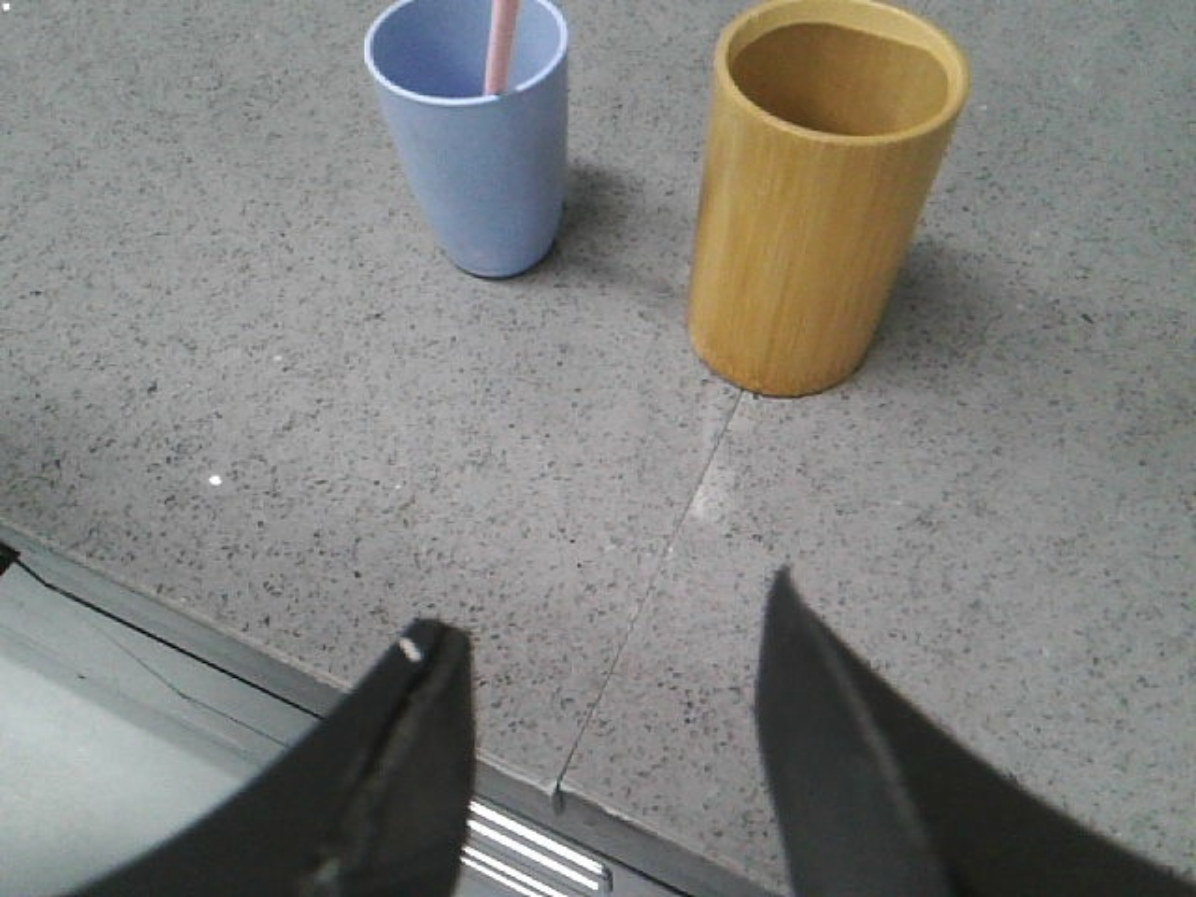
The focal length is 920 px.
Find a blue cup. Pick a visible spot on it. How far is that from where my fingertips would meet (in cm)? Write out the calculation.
Where the fingertips would meet: at (615, 679), depth ≈ 11.7 cm
Blue cup: at (483, 157), depth ≈ 35.5 cm
Forward = object depth - fingertip depth = 35.5 - 11.7 = 23.8 cm
Right of the fingertips ≈ -4.5 cm
Down from the fingertips ≈ -13.5 cm
Distance = sqrt(forward^2 + right^2 + down^2) = sqrt(23.8^2 + (-4.5)^2 + (-13.5)^2) = 27.7 cm
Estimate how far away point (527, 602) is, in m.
0.339
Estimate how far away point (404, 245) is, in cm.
44.4
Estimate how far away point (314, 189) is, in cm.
46.8
